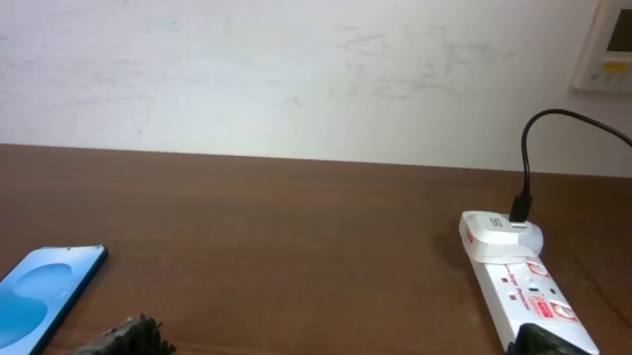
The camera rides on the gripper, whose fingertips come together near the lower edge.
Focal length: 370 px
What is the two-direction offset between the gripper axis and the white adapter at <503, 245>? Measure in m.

right by 0.152 meters; down by 0.107 meters

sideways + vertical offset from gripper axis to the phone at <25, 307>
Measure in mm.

left by 263 millimeters; down by 135 millimeters

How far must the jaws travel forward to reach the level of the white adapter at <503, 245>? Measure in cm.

~22.7 centimeters

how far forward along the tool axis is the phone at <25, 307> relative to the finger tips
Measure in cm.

~16.8 centimeters

